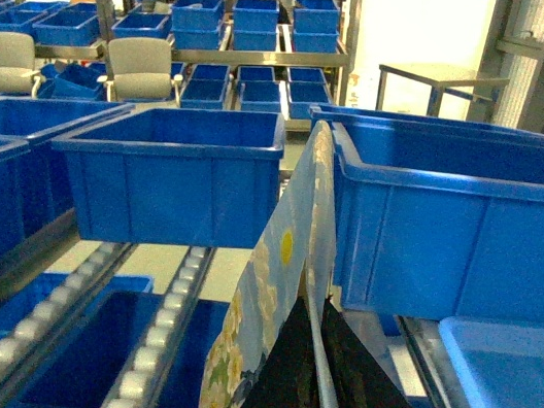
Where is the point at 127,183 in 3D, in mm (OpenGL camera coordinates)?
(-218, 30, -630)

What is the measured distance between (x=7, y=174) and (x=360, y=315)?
1.625 feet

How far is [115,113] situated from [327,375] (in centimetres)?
93.0

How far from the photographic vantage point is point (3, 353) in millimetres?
422

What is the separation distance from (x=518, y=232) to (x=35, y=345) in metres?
0.526

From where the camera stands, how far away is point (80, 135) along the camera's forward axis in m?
0.663

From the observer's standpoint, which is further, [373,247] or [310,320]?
[373,247]

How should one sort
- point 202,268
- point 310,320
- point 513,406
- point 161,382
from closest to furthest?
point 310,320 → point 513,406 → point 161,382 → point 202,268

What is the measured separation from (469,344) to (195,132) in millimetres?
752

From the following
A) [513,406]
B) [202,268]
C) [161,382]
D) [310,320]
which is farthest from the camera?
[202,268]

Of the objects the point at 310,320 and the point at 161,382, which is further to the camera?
the point at 161,382

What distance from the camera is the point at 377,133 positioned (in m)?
0.720

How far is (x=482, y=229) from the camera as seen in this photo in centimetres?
41.5

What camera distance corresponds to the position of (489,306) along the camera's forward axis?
1.466 ft

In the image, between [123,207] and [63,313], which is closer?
[63,313]

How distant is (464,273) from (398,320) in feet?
0.371

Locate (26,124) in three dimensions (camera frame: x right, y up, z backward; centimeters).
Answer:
(-58.5, 19.0, -99.2)

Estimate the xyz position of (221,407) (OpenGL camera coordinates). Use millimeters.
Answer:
(-20, -82, -165)

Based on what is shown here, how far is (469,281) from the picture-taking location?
438mm

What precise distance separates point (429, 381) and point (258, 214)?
13.27 inches

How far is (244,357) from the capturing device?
0.149m

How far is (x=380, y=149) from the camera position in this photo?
2.387 feet

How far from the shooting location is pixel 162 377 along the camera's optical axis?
1.422 ft
